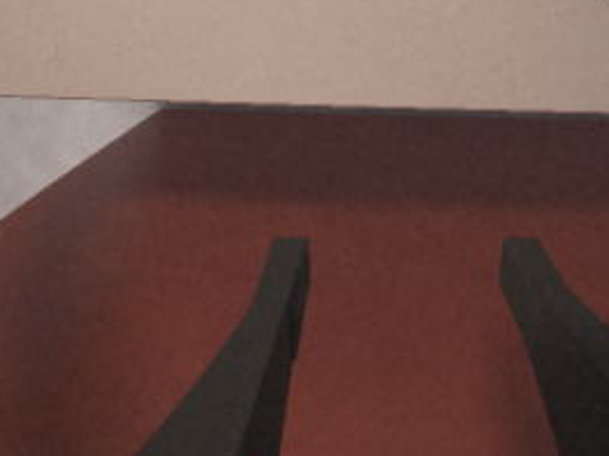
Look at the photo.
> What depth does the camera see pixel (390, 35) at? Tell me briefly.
341 millimetres or so.
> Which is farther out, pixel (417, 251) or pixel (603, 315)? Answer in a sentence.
That would be pixel (417, 251).
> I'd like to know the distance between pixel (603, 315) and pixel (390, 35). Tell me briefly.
About 297 millimetres apart.
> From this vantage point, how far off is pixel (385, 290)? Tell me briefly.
About 513 millimetres.
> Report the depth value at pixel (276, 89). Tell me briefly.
Depth: 361 millimetres.
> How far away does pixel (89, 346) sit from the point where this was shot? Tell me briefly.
Somewhere near 426 millimetres.
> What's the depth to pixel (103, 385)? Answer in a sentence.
Its depth is about 385 millimetres.
